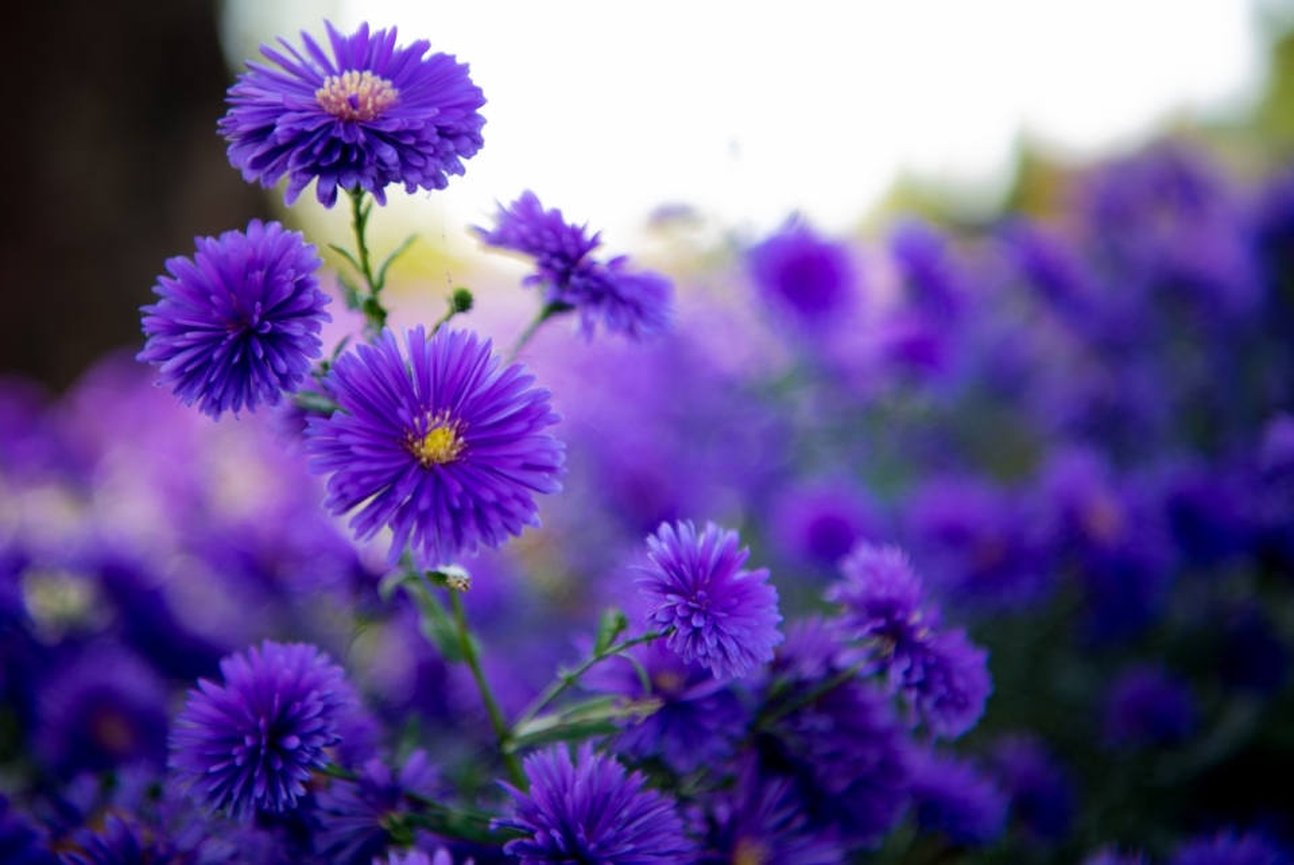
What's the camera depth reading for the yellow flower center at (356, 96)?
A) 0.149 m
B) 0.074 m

A

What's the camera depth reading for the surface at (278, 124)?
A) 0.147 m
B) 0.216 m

A

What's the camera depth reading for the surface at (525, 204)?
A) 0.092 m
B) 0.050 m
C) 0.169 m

C

